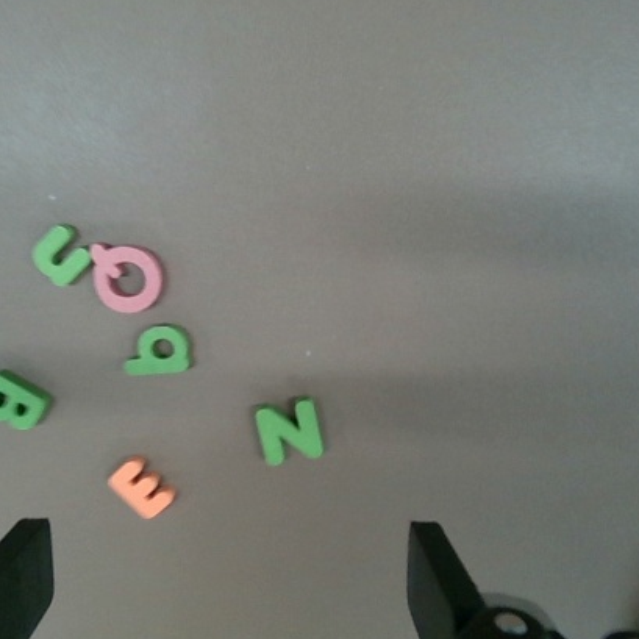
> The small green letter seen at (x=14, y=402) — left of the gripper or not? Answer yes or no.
Yes.
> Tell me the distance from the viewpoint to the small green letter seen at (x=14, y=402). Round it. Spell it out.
Twelve inches.
